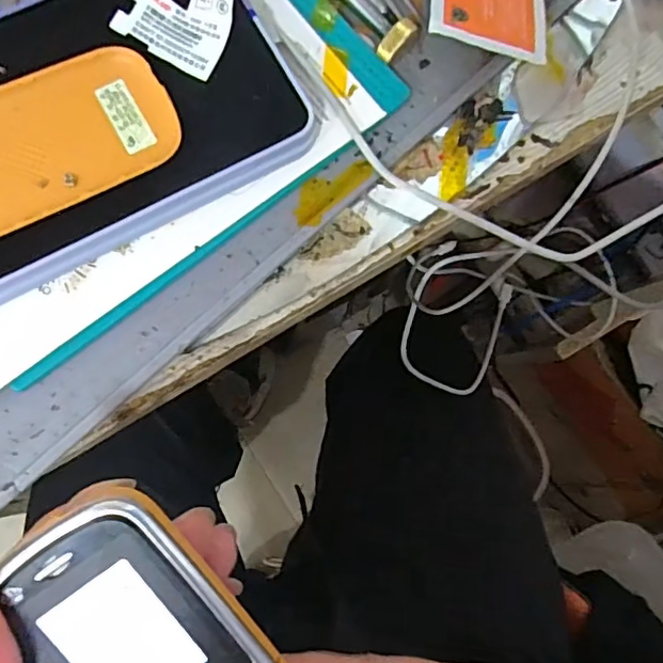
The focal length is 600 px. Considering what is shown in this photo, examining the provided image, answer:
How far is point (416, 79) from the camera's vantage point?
268 millimetres

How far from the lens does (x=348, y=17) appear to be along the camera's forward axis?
0.849 ft

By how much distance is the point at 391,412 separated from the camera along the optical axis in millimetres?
569

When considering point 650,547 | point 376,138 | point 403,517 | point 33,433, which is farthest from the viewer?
point 650,547

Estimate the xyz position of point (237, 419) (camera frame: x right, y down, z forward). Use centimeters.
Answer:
(-12.5, 11.5, 78.0)

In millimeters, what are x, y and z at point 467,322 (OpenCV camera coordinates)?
(128, -8, 603)

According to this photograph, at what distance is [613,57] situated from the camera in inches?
11.54

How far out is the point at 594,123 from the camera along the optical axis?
0.286 metres

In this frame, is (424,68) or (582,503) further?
(582,503)

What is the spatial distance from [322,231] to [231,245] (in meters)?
0.038

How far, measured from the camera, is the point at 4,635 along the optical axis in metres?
0.136

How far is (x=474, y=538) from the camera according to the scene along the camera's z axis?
514mm

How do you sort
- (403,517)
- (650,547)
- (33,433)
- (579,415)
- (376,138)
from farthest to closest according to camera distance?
(579,415) > (650,547) > (403,517) > (376,138) > (33,433)

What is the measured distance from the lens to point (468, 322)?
0.603 m

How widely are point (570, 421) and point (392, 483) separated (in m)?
0.463

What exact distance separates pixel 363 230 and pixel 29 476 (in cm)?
16.0

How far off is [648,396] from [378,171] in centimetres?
63.9

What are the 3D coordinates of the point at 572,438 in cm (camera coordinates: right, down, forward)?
(34.2, 15.4, 91.4)

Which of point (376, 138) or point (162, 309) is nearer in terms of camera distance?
point (162, 309)

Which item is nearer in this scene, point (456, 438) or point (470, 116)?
point (470, 116)

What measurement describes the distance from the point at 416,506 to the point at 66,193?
0.414 metres

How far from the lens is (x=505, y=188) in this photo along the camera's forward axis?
0.892ft

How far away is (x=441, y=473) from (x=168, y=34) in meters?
0.415
